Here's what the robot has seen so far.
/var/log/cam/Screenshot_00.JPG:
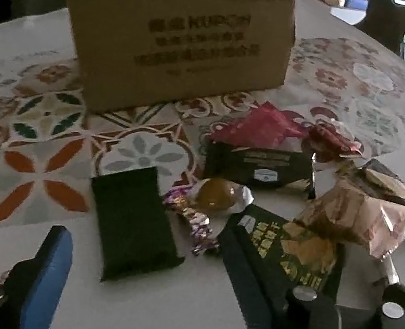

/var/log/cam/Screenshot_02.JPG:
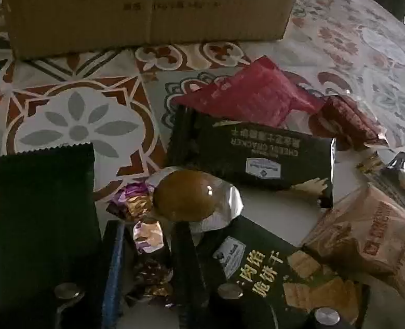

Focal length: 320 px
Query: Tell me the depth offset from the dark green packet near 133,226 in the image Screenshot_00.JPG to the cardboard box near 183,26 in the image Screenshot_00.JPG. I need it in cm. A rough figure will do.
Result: 7
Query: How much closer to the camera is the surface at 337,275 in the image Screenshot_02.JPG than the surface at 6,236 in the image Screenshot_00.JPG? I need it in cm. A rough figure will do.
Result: 7
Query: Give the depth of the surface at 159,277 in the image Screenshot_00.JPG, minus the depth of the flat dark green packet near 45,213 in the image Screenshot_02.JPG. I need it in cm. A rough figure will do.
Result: 7
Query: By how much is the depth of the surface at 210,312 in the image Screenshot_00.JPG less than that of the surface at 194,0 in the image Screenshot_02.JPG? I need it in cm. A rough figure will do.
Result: 3
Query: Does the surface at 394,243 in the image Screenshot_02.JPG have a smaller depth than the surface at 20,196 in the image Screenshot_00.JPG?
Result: yep
